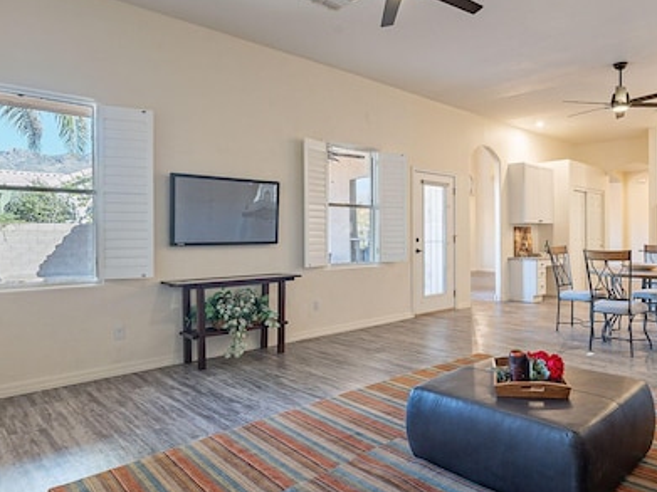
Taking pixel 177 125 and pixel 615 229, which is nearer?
pixel 177 125

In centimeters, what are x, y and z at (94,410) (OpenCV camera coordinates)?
(-149, 108, 357)

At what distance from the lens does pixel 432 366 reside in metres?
4.17

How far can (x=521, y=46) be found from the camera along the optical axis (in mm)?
4734

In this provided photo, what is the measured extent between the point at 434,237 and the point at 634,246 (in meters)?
5.67

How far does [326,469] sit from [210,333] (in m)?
2.29

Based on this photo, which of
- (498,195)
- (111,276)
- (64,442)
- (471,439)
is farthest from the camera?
(498,195)

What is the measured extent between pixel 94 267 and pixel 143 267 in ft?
1.13

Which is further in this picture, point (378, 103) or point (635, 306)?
point (378, 103)

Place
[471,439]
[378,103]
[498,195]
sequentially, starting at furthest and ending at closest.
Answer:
[498,195]
[378,103]
[471,439]

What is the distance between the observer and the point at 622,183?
9.97m

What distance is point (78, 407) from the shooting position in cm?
365

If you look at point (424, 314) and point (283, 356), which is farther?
point (424, 314)

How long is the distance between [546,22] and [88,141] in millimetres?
4031

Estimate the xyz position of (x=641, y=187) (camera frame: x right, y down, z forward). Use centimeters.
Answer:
(681, -128, 988)

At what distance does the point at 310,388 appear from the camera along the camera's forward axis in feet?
12.4

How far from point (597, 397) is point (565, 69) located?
176 inches

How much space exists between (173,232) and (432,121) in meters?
4.00

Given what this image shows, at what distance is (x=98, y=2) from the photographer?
4240 millimetres

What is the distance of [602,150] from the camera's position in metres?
9.24

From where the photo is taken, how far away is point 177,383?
4.09 metres

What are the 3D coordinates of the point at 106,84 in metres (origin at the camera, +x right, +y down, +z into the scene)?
(-1.74, -1.31, 4.29)

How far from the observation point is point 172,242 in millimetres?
4655
